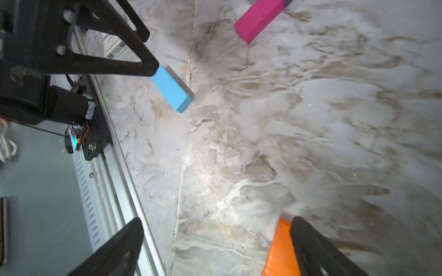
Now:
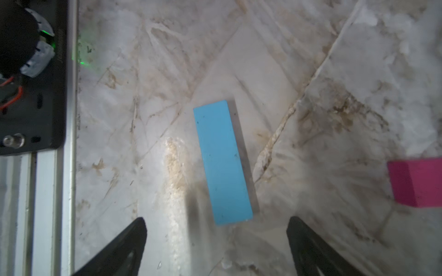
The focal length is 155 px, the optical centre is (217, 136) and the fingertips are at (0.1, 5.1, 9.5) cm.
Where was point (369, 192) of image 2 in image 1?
[235, 50]
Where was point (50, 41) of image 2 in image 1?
[92, 100]
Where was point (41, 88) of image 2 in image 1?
[95, 122]
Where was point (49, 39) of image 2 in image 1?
[91, 100]
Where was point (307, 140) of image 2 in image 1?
[202, 53]
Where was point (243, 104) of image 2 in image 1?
[171, 62]
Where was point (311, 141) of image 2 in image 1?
[203, 52]
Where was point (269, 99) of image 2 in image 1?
[180, 52]
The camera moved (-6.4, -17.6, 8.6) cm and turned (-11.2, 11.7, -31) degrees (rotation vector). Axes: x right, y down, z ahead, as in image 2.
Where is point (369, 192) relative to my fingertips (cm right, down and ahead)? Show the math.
Match in image 1: (235, 50)
Lens distortion: small, but non-square pixels can throw off triangulation
Estimated depth ≈ 11.7 cm
Right of the camera ≈ 11.5 cm
Down from the camera ≈ 3.9 cm
From the fingertips = (right, down, depth) - fingertips = (11.5, 3.9, 11.7) - (0.1, 5.1, 9.5) = (11.4, -1.2, 2.2) cm
Between the fingers? no
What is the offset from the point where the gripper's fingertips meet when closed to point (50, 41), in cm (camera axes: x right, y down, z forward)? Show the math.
Match in image 1: (92, 100)
Lens distortion: small
Corrected for the turn = (92, 100) rotated by (11.2, -11.7, 31) degrees = (71, -38)
Disparity in y = -38 - 41 = -79 px
Pixels from centre = -38 - 136 = -174 px
Depth = (focal length × move down - pixels from centre × move ahead) / disparity = (155 × (-17.6) - (-174) × 8.6) / (-79) = (-2728 - (-1496.4)) / (-79) = -1231.6 / (-79) = 15.6 cm
Right of the camera ≈ -16.9 cm
Down from the camera ≈ -9.0 cm
From the fingertips = (right, down, depth) - fingertips = (-16.9, -9.0, 15.6) - (0.1, 5.1, 9.5) = (-17.0, -14.1, 6.1) cm
Between the fingers? no
